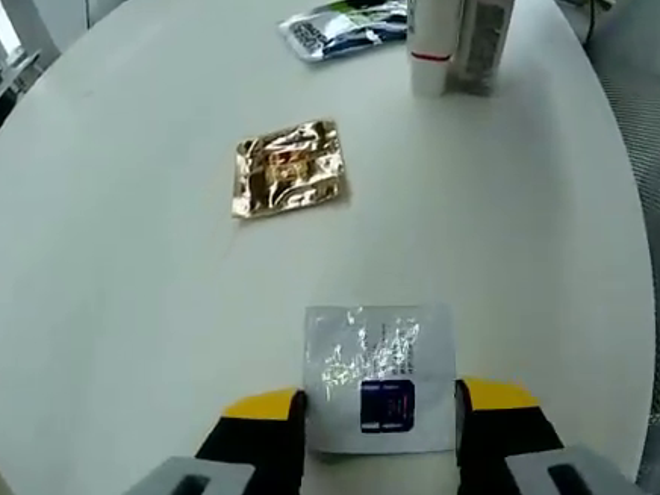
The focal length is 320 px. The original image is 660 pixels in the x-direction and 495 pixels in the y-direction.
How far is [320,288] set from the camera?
0.479ft

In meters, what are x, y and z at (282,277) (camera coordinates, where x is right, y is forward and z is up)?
(-0.023, 0.151, -0.014)

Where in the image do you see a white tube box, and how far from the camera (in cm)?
(488, 5), 12.5 cm

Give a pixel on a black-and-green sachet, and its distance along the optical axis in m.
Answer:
[350,24], 0.247 m

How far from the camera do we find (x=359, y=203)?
163mm

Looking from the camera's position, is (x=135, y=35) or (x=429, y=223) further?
(x=135, y=35)

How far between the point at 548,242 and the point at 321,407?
0.135 m

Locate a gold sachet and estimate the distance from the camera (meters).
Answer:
[289, 170], 0.179 meters

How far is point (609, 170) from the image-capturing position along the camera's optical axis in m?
0.149

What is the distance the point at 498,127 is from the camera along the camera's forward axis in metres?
0.175

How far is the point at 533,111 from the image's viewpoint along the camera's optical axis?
0.178 meters

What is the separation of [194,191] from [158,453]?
151 millimetres

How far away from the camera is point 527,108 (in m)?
0.180

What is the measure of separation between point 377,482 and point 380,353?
57mm

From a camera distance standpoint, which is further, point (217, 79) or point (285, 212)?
point (217, 79)

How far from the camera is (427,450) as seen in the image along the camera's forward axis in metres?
0.106

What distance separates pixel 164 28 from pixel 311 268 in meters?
0.473

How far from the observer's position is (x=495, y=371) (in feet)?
0.383

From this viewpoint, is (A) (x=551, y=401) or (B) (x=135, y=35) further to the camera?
(B) (x=135, y=35)

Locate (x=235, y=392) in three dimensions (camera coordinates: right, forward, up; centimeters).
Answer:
(-4.4, 13.0, -6.5)

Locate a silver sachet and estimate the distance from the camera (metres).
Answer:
(379,368), 0.120 metres

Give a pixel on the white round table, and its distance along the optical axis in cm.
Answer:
(120,255), 17.4 cm
